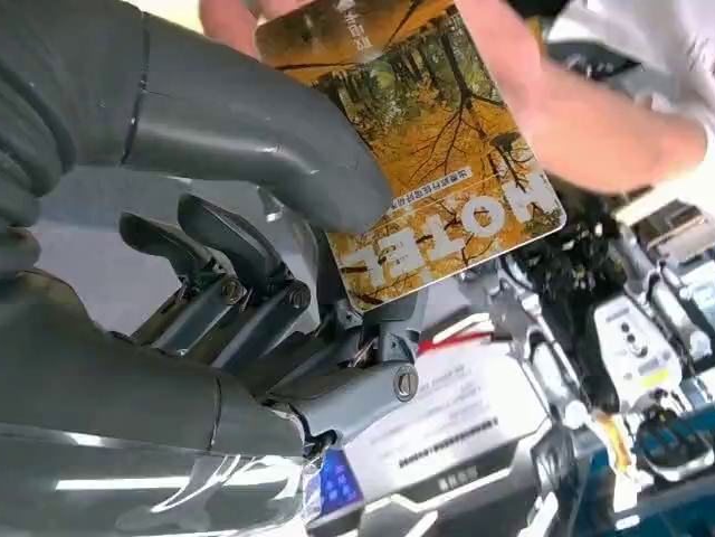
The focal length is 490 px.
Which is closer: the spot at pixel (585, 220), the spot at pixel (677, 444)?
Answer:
the spot at pixel (677, 444)
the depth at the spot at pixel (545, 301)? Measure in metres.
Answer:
1.93 metres
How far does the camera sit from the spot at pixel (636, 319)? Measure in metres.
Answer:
1.76 metres
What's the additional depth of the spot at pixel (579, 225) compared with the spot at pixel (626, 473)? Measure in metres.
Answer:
0.28 metres
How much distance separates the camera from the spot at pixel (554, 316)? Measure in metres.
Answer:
1.90 metres
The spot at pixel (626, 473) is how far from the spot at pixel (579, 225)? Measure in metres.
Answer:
0.99 metres
